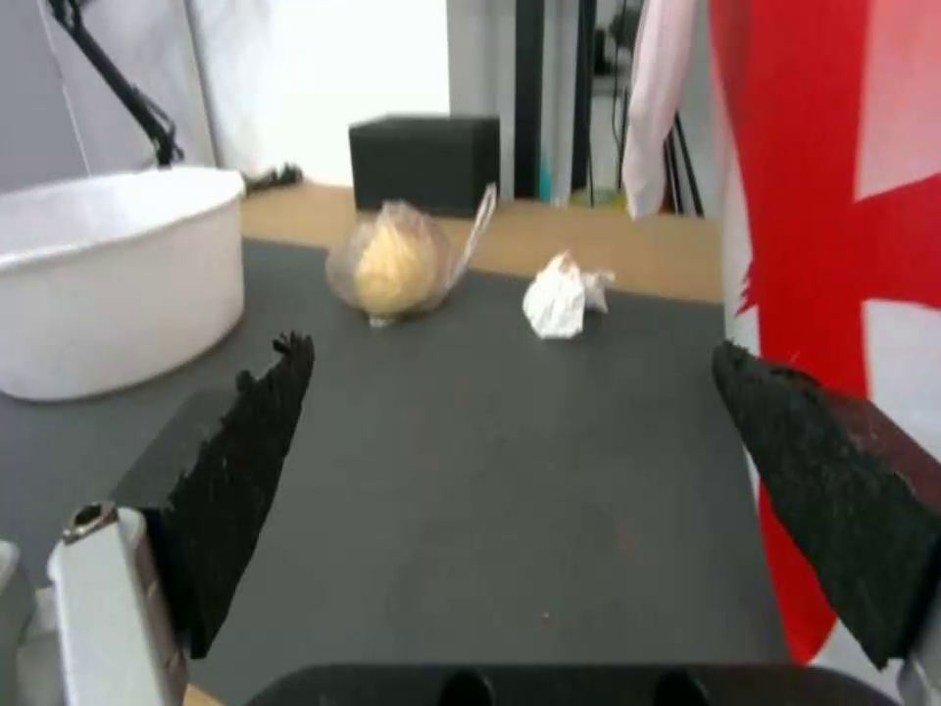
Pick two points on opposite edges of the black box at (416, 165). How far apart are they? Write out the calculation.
Real size ≈ 22.7 cm
Endpoints: (352, 164), (499, 167)
Size in the image = √((499 - 352)² + (167 - 164)²) = 147 px
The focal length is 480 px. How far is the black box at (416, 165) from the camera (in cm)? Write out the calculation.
Depth = focal length × real size / size in the image = 480 × 22.7 / 147 = 74.1 cm
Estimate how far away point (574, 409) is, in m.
0.33
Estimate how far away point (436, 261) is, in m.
0.44
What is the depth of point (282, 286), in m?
0.50
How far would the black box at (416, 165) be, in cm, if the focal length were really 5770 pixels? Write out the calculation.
Depth = focal length × real size / size in the image = 5770 × 22.7 / 147 = 891.0 cm
